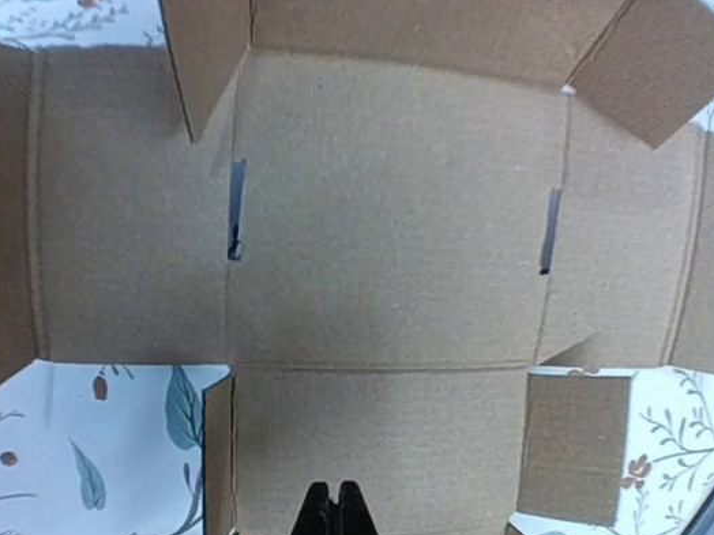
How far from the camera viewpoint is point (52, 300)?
0.423ft

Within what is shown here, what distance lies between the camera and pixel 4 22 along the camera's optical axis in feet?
0.455

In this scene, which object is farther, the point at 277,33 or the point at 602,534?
the point at 602,534

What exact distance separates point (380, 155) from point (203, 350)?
8.3cm

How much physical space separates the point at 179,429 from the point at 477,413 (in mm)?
103

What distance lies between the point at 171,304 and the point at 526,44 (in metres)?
0.137

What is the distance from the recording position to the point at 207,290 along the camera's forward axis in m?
0.139

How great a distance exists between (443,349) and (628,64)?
0.113 metres

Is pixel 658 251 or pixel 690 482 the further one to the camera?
pixel 690 482

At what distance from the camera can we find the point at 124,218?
13.1cm

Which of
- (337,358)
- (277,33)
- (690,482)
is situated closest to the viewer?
(277,33)

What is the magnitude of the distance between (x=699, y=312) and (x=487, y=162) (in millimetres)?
116

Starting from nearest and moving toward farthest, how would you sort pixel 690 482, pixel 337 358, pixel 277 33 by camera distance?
pixel 277 33, pixel 337 358, pixel 690 482

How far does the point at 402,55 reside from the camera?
0.132 meters

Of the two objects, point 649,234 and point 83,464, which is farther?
point 649,234

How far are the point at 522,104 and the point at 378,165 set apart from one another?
0.054 meters

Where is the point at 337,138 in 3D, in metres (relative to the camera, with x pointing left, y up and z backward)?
(0.006, 0.039, -0.137)

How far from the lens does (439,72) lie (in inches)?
5.42

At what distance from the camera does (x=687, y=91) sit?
0.116 m

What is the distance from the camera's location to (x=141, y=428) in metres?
0.137

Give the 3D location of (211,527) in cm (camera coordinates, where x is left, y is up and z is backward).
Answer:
(4.5, -8.3, -12.7)

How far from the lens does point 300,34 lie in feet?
0.404

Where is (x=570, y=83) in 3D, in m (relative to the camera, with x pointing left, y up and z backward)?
(-0.074, 0.063, -0.140)
